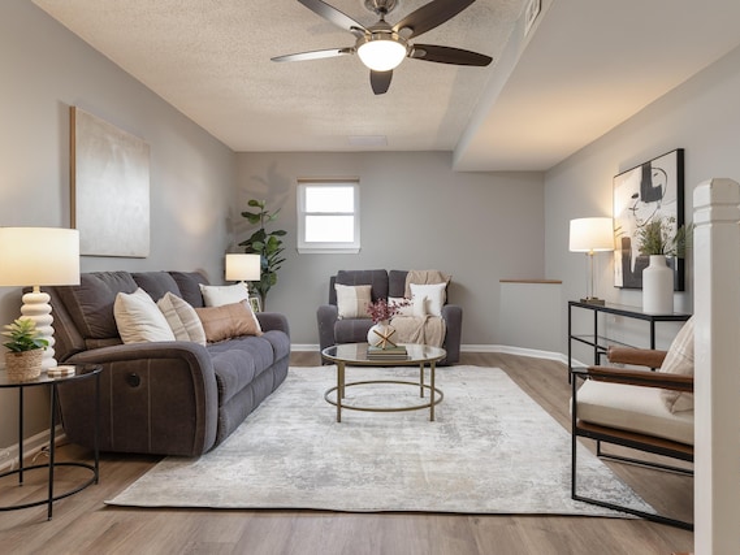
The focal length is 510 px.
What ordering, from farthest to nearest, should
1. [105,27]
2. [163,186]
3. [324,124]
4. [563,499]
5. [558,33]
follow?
[324,124] > [163,186] > [105,27] > [558,33] > [563,499]

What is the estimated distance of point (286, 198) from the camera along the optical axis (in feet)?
21.1

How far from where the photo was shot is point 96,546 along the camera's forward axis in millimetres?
1880

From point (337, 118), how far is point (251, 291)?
2.31m

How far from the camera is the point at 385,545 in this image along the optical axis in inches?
74.3

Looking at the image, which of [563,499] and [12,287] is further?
[12,287]

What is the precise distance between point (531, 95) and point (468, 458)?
2490 millimetres

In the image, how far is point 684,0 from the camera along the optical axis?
2288mm

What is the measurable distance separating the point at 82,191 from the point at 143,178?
30.9 inches

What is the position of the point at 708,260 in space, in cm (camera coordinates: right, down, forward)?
(69, -3, 103)

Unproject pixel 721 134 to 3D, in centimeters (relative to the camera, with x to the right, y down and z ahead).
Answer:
(208, -85, 299)

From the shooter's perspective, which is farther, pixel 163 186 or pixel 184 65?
pixel 163 186

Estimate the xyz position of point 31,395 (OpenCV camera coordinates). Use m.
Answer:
(-1.89, 0.66, 2.86)

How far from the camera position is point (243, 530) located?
2001mm

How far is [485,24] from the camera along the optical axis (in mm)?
3085

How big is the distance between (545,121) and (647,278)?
5.26ft

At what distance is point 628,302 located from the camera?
13.8 ft

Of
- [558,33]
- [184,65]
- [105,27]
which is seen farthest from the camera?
[184,65]

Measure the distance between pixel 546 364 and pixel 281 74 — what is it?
3.96 m

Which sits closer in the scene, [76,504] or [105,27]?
[76,504]

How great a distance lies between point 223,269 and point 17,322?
12.4 feet

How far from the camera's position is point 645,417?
6.72ft

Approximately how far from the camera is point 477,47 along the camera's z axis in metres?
3.42
